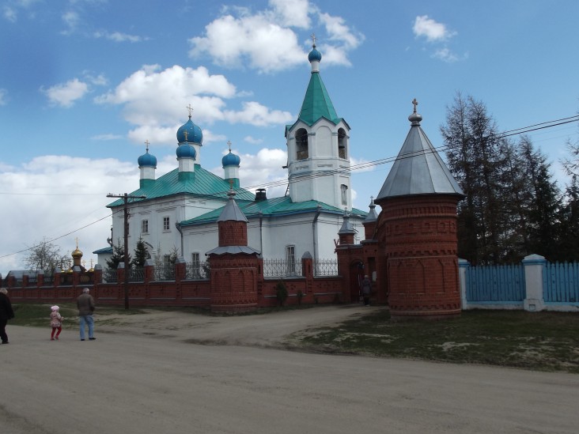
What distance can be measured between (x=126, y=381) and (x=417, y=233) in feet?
33.0

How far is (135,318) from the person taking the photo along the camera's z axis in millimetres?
24191

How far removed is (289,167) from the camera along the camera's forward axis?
4129 centimetres

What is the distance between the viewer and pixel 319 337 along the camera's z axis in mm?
14604

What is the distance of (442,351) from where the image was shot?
11.9 meters

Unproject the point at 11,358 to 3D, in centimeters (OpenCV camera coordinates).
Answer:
(-613, 312, 1236)

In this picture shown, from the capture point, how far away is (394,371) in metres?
9.76

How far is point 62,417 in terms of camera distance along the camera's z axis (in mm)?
6675

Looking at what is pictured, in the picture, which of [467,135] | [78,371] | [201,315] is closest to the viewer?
[78,371]

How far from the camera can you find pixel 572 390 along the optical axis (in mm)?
8006

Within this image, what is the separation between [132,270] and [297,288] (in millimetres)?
10048

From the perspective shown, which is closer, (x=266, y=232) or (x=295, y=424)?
(x=295, y=424)

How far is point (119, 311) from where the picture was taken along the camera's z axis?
28.2m

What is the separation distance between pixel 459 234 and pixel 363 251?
489 cm

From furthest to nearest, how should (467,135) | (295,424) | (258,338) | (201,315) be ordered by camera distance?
(467,135), (201,315), (258,338), (295,424)

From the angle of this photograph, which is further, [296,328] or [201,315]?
[201,315]

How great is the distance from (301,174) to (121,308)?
16.2 meters

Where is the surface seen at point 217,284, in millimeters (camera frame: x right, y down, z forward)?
(-3150, 2995, 24812)

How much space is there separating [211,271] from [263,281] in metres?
2.52

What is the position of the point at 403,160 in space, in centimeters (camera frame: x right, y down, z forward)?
(349, -175, 1746)

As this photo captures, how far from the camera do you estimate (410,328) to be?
49.2 ft

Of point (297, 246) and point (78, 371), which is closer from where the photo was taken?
point (78, 371)

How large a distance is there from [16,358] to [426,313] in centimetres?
1054
